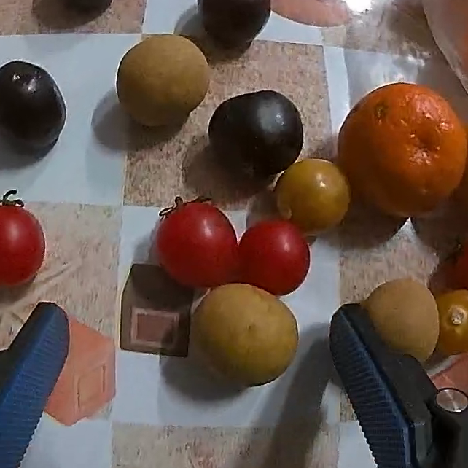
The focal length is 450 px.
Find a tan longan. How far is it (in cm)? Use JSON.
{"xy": [247, 333], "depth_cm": 10.1}
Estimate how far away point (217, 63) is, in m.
0.150
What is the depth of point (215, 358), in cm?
10.3
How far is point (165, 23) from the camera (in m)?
0.154
